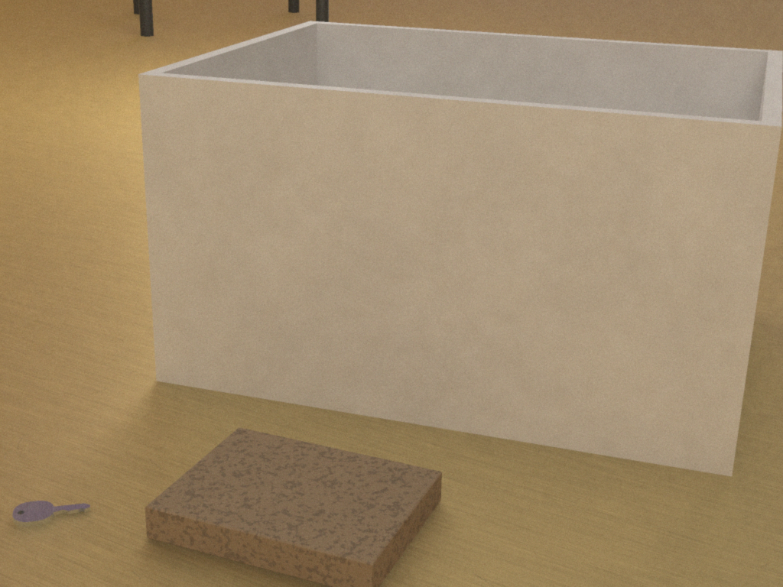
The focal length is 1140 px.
Input: i need the depth for the box located at (297, 508)
I need it in cm.
Output: 62
Input: Checking: how far is the key located at (43, 512) from the box located at (297, 508) in cm?
Output: 15
Input: depth from camera for the spot at pixel (73, 51)
I need it in cm.
Output: 221
Input: Distance from camera to the key located at (43, 512): does it exceed 140 centimetres? Answer yes or no.
Output: no
Input: checking depth order, the spot at pixel (368, 59) or the spot at pixel (551, 515) nearer the camera?
Output: spot at pixel (551, 515)
Input: I'd like the distance from the camera to the spot at pixel (301, 212). I need it in cm.
Output: 74
